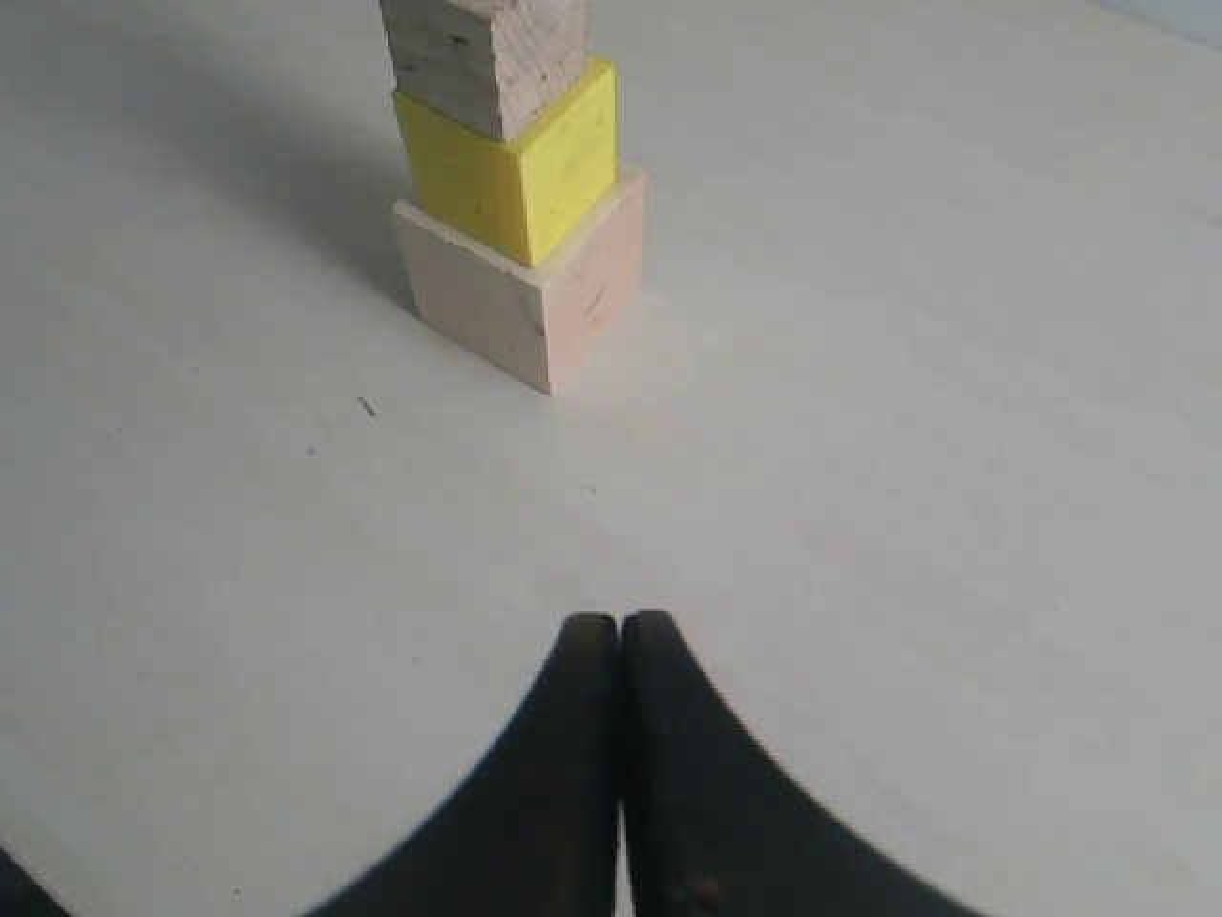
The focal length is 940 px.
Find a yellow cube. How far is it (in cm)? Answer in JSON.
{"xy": [516, 191], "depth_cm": 34.6}
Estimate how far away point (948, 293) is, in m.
0.48
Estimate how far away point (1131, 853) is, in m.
0.34
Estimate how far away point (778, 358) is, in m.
0.46
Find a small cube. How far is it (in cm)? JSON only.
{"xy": [485, 62], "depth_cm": 30.5}
